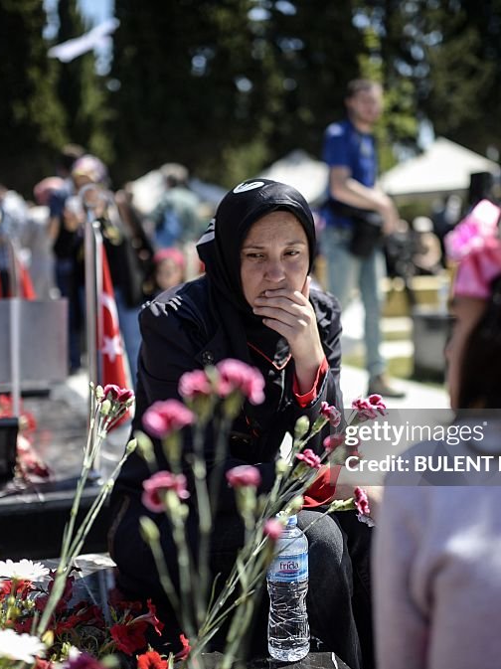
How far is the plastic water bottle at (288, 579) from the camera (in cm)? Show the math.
Endpoints: (290, 515), (290, 662)
True span ≈ 35.8 cm
Span in the image = 662 - 515 = 147 px
Focal length ≈ 920 px
Distance = focal length × true span / span in the image = 920 × 35.8 / 147 = 224.1 cm
